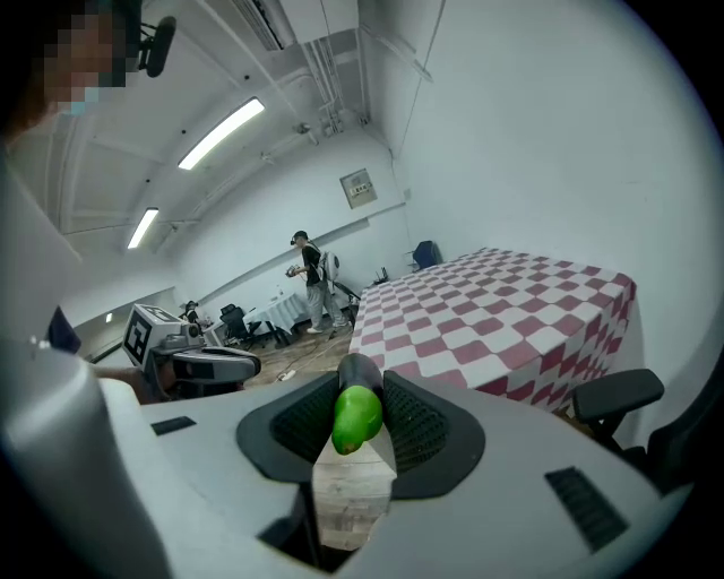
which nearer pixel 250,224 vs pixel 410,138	Pixel 410,138
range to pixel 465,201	3.7 ft
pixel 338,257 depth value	9.5 ft
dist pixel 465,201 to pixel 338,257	7.1 ft
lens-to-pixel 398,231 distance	8.7 ft
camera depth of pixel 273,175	8.1 ft
